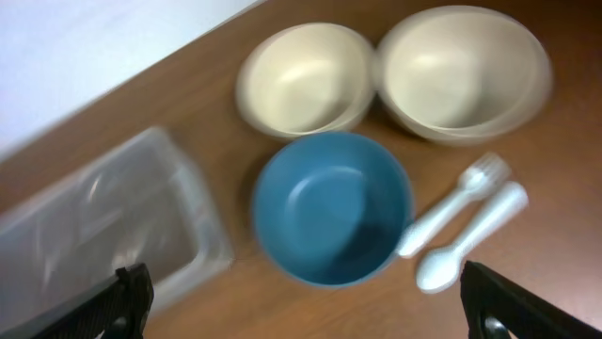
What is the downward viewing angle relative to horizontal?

66 degrees.

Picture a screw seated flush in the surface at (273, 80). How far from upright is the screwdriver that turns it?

71 degrees.

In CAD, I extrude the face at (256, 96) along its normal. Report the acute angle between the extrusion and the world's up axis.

75 degrees.

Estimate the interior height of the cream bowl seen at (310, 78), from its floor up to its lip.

6.7 cm.

